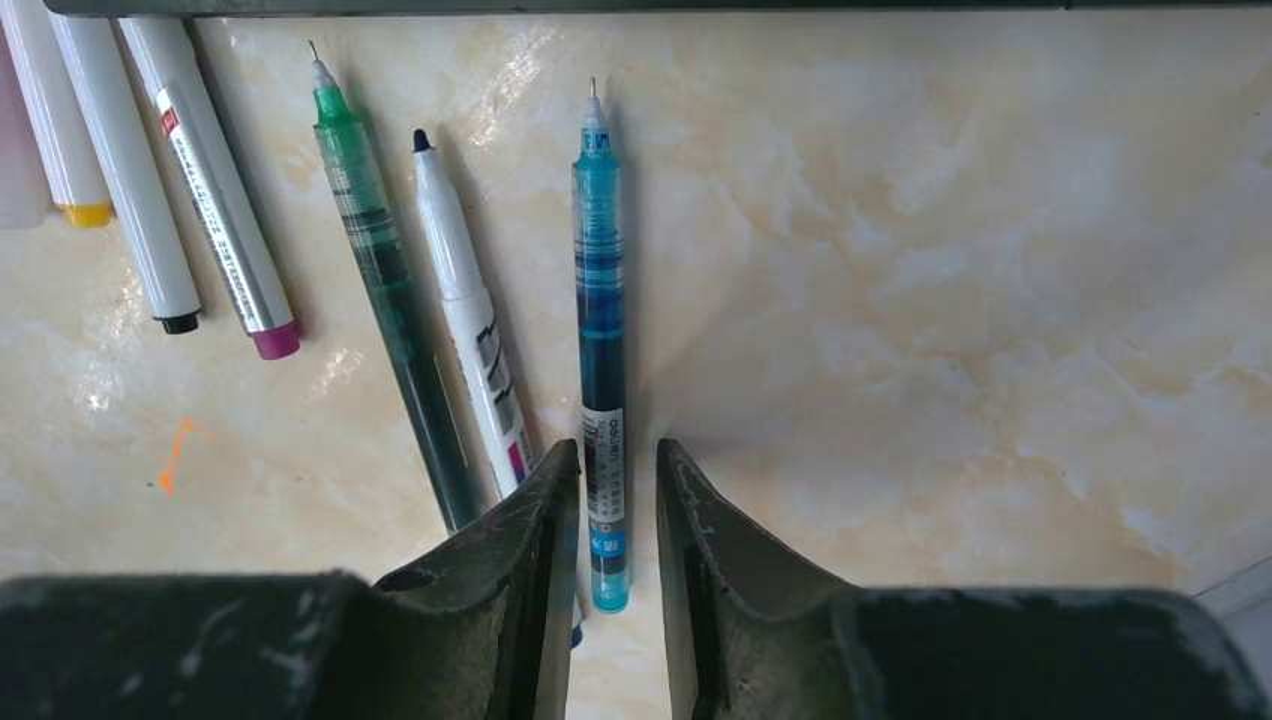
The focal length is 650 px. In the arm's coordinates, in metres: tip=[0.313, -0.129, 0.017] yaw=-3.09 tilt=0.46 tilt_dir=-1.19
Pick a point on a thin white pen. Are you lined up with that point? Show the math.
Thin white pen: pixel (86, 36)
Going straight down, the gripper lands at: (619, 453)
Offset right in the picture ≈ -0.105 m
Offset up in the picture ≈ 0.086 m
Picture right, in the arm's axes = (cos(yaw), sin(yaw)) = (cos(-3.09), sin(-3.09)) = (-0.999, -0.052)
Picture up, in the arm's axes = (-sin(yaw), cos(yaw)) = (0.052, -0.999)
Move = offset right · picture right + offset up · picture up = -0.105 · (-0.999, -0.052) + 0.086 · (0.052, -0.999) = (0.109, -0.080) m
Target = tip + move = (0.313, -0.129) + (0.109, -0.080) = (0.422, -0.209) m
Distance to move = √(0.109² + (-0.080)²) = 0.135 m
Lined up (within 0.02 m)? 0.135 ≥ 0.02, so no
